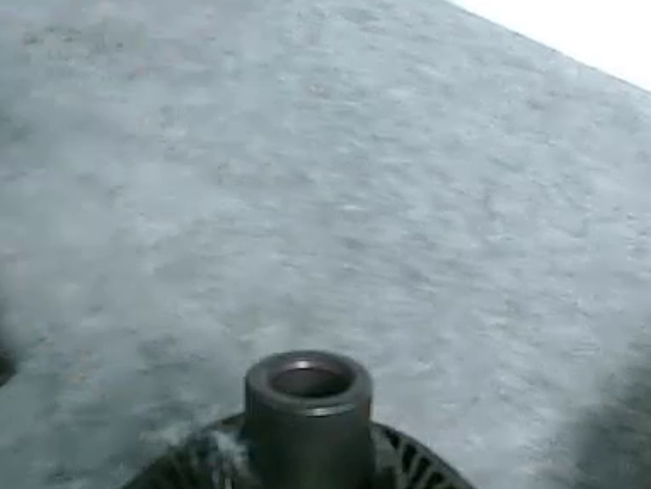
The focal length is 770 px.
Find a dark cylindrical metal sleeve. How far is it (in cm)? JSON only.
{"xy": [305, 431], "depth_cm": 9.7}
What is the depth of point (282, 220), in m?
0.291
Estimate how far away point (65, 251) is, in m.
0.257
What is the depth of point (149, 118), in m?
0.316
